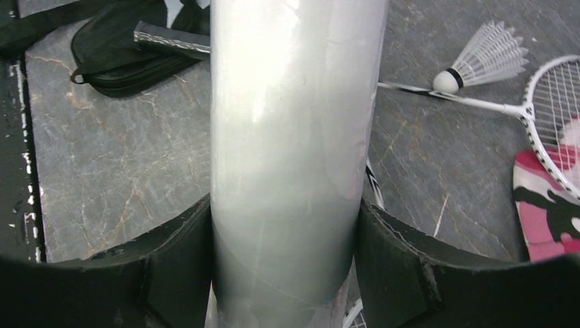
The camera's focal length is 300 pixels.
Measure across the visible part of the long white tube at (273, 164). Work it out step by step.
Real span: about 5.6 cm
Endpoints: (212, 164), (364, 164)
Span in pixels = 364 - 212 = 152 px
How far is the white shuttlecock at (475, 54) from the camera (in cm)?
31.2
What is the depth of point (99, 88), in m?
0.315
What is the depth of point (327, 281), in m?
0.110
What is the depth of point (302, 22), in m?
0.084
